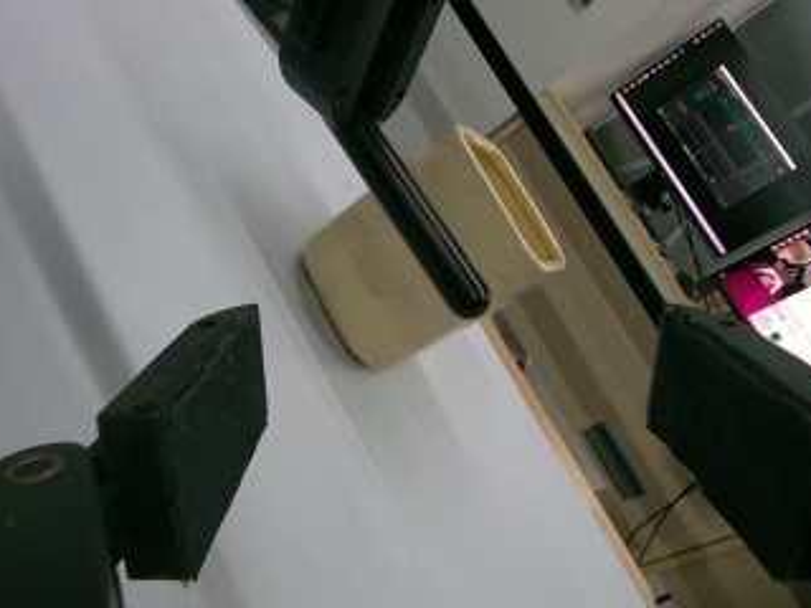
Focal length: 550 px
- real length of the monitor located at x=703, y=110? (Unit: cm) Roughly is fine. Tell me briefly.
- 60 cm, roughly.
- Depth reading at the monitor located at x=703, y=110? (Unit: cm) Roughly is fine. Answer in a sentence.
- The monitor located at x=703, y=110 sits about 162 cm away.
